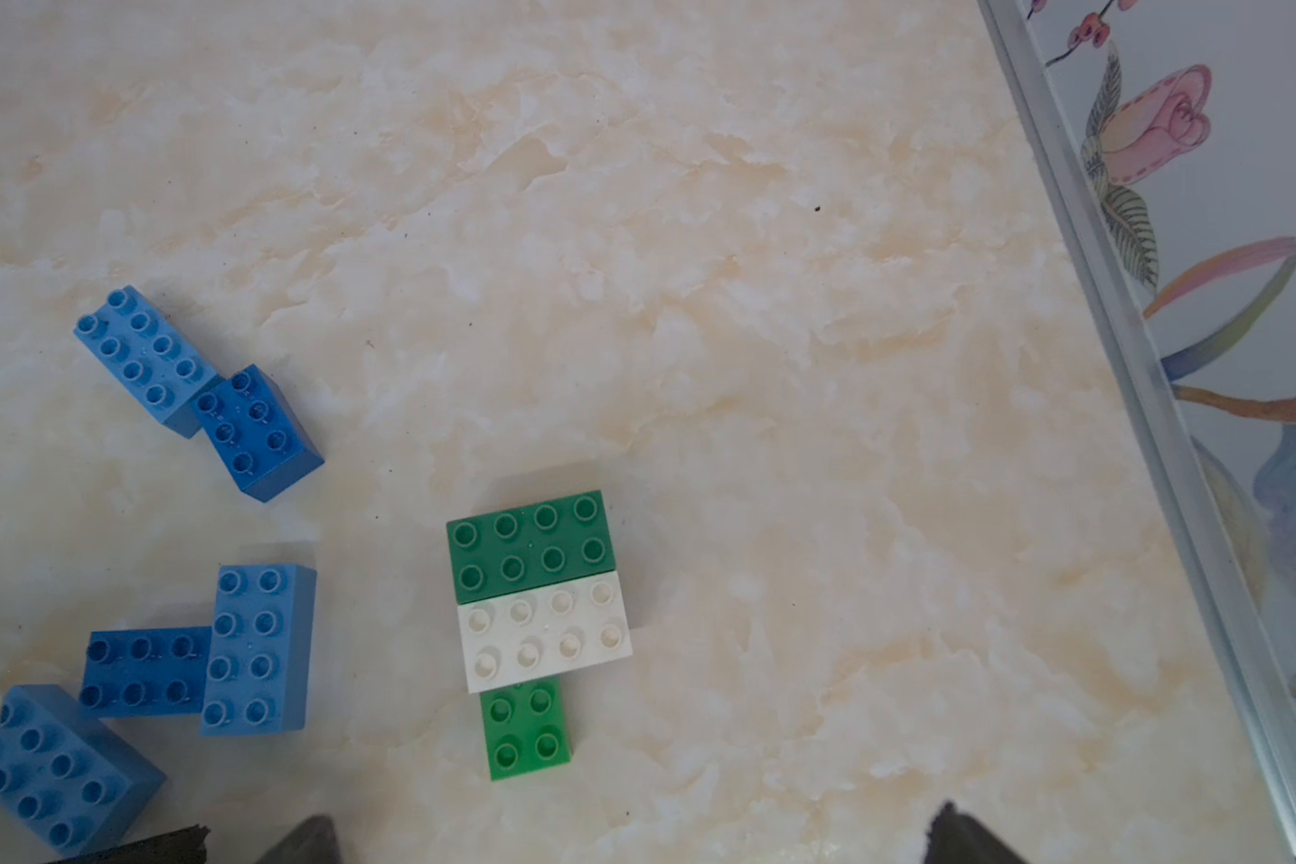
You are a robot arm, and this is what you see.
A vertical line sweeps across the photo from right to left. Which does it reach last, the green lego brick at pixel [522, 549] or the dark blue brick at pixel [263, 443]?
the dark blue brick
To tow the dark blue brick at pixel [263, 443] further from the centre of the photo, which side of it should the rope be tied to, left or right?
left
